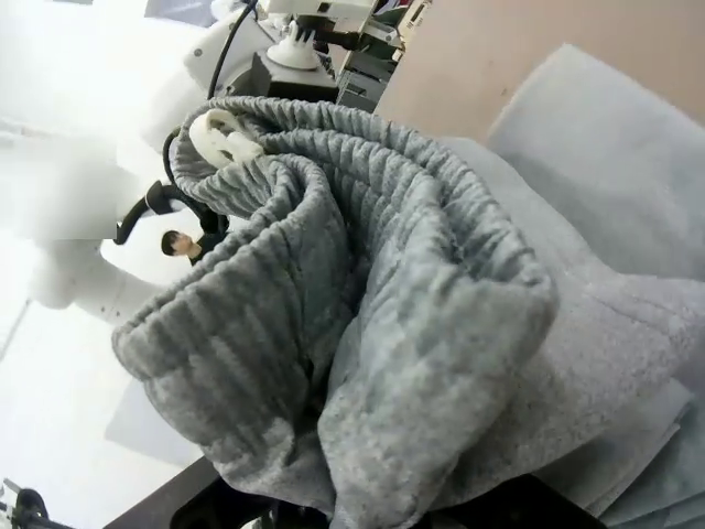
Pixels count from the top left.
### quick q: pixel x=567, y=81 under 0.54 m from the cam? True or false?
True

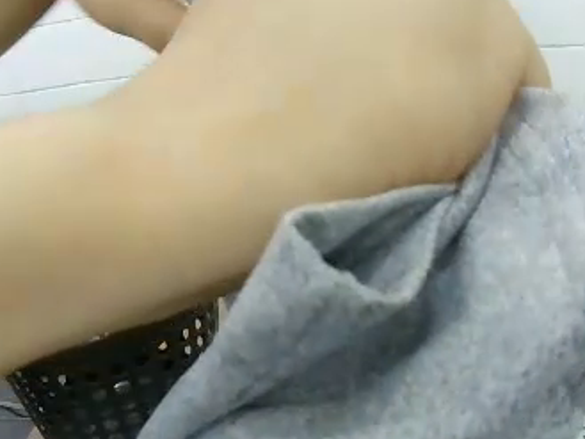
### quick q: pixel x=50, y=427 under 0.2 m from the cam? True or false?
False

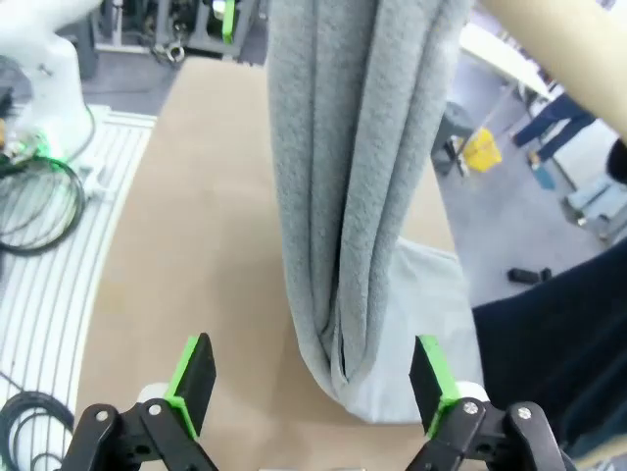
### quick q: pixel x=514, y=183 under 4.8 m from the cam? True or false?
True

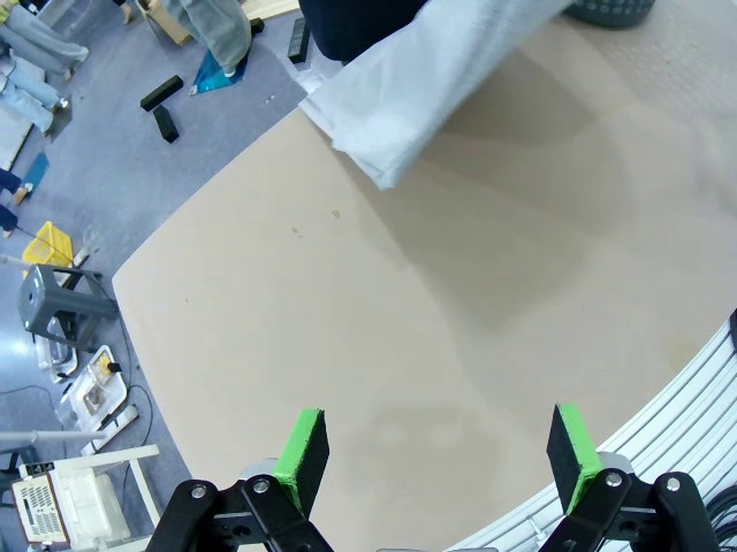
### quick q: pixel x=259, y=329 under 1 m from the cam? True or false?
True

